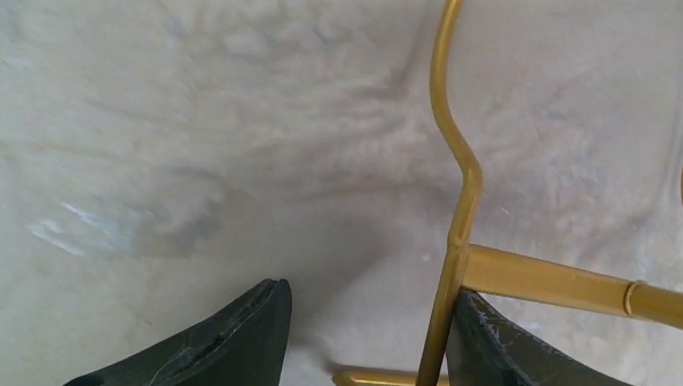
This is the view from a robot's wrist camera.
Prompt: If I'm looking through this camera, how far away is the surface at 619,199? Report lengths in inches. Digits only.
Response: 8.2

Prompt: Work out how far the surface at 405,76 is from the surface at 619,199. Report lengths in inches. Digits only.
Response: 4.7

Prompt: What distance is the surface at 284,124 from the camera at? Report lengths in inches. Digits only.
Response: 6.0

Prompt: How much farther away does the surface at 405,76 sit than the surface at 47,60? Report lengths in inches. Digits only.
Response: 1.4

